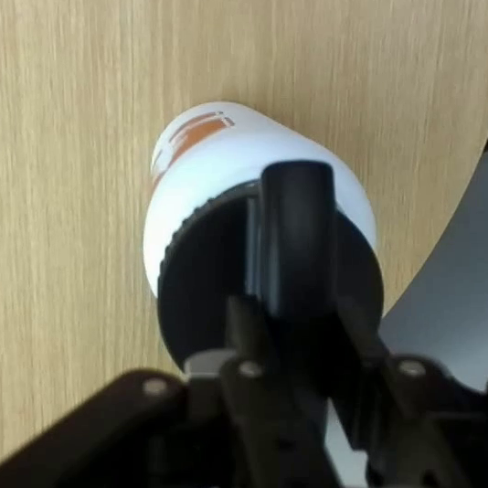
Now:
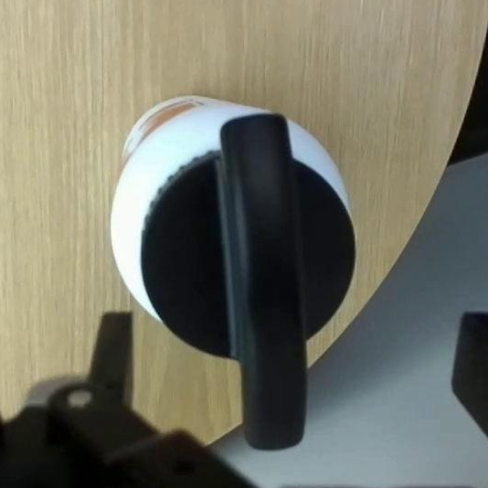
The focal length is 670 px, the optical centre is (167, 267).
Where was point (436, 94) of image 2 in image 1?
[466, 97]
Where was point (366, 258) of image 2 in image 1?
[392, 268]
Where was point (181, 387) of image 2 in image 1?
hidden
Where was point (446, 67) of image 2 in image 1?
[477, 69]
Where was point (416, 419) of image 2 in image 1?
hidden
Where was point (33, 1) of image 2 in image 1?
[64, 11]
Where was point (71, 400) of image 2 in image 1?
on the gripper
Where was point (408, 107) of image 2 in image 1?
[438, 110]
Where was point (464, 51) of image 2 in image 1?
out of view
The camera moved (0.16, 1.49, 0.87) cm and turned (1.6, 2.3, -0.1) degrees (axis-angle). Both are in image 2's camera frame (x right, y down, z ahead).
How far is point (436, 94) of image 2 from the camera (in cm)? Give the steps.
Match in image 1: (466, 97)
Lens distortion: small
Corrected for the turn = (466, 97) rotated by (-1.6, -2.3, 0.1) degrees = (433, 120)
Shift in y = 120 - 94 = 26 px
Pixels from centre = 120 - 267 = -147 px
Depth = (focal length × move down - pixels from centre × move ahead) / shift = (670 × 1.49 - (-147) × 0.87) / 26 = (998.3 - (-127.89)) / 26 = 1126.19 / 26 = 43.3 cm
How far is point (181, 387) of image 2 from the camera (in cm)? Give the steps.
Match in image 1: hidden, so can't triangulate
Estimated depth ≈ 47.4 cm
